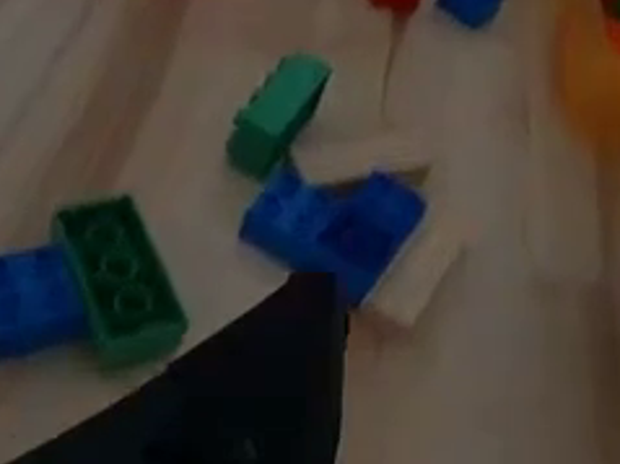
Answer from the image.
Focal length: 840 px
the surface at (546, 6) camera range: 0.577 m.
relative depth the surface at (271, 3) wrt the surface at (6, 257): 0.164 m.
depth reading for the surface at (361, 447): 0.341 m.
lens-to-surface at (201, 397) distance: 0.072 m.
